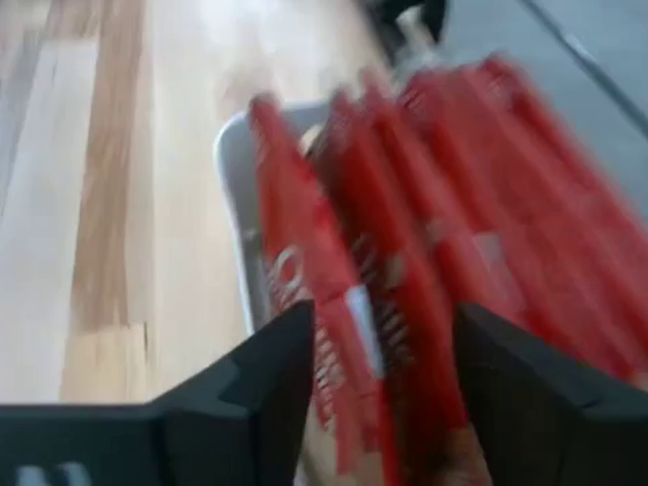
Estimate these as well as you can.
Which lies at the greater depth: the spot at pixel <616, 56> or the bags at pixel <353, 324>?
spot at pixel <616, 56>
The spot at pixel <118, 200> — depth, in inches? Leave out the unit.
10.7
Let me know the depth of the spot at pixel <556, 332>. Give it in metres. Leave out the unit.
0.106
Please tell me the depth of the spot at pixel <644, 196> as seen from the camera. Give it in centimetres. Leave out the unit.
139.9
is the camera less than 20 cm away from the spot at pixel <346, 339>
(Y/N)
Y
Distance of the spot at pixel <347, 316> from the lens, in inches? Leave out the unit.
4.1
